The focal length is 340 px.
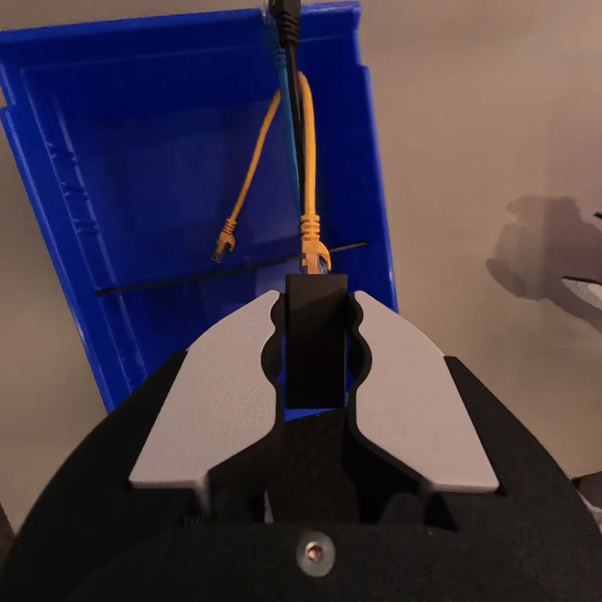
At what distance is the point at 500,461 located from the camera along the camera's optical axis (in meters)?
0.064

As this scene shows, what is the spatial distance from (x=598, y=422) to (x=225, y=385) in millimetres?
548

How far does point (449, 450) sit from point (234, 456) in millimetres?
43

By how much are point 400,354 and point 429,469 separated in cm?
3.5

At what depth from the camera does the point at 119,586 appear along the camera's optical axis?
0.045 m

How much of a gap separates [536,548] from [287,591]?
40mm

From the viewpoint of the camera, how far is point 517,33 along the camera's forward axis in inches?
12.70

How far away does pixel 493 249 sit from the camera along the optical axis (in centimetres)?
35.7

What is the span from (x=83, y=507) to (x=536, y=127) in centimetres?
44.8

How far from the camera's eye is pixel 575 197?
35.8cm

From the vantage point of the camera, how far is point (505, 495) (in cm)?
5.8

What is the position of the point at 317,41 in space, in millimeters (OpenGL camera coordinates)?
(12, 172, -235)

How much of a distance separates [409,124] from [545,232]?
193mm

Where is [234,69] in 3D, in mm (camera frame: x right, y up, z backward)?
(-46, 164, -254)

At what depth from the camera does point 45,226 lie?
0.212 metres

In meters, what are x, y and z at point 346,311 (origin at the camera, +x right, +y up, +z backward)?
(0.019, -0.005, -0.133)

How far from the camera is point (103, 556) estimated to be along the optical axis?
0.052 m

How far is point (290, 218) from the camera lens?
32.5 cm
